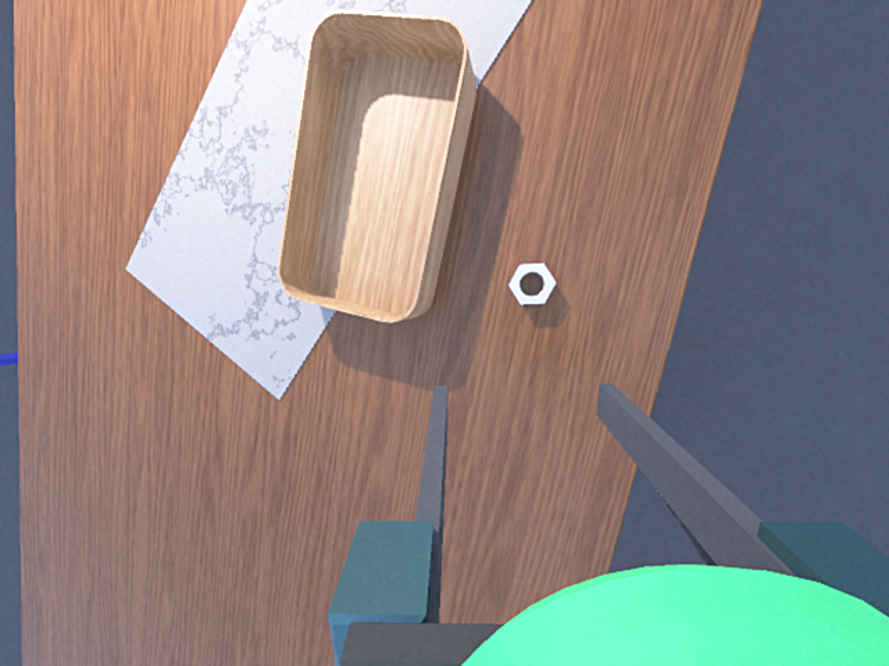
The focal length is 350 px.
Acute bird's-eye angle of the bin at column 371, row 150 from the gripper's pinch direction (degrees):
76 deg
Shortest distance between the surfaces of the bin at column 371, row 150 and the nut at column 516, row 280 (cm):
6.4 centimeters
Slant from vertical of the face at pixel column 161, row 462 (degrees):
90 deg
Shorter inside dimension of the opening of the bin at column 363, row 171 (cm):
12.1 centimeters
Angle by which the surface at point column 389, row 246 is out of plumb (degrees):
90 deg
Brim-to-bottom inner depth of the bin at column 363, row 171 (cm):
4.7 centimeters
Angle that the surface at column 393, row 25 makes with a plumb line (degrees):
0 deg
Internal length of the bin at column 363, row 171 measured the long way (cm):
21.7 centimeters
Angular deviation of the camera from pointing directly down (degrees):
14 deg
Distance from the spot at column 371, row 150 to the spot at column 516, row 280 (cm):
17.6 centimeters
